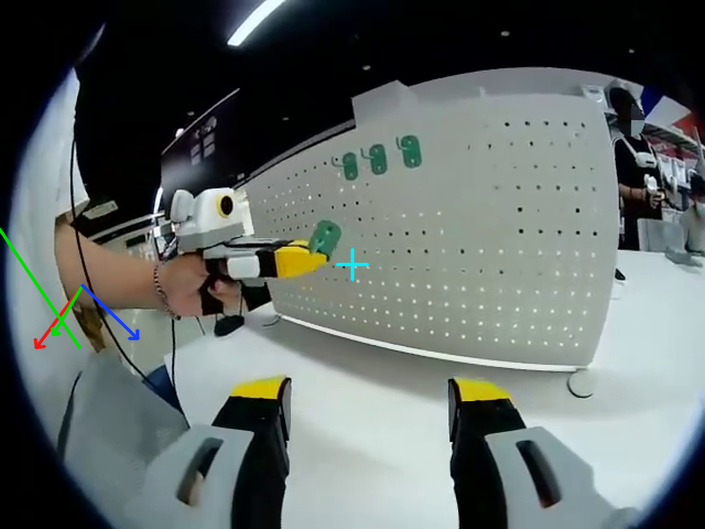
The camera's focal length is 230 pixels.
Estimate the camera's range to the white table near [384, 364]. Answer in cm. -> That's 36.8 cm.
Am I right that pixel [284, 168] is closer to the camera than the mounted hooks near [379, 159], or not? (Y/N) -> N
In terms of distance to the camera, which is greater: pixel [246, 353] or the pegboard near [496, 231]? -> Pixel [246, 353] lies farther out.
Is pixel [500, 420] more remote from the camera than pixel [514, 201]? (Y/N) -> N
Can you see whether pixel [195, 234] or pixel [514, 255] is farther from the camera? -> Probably pixel [514, 255].
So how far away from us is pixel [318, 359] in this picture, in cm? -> Close to 40.6 cm.
